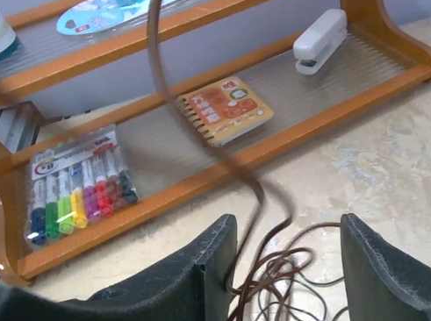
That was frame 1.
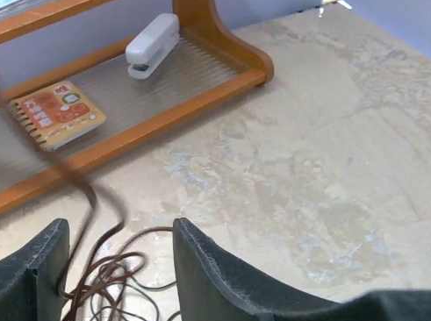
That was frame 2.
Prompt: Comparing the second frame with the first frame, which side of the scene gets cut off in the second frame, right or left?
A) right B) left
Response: B

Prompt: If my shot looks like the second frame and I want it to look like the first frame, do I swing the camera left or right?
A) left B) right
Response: A

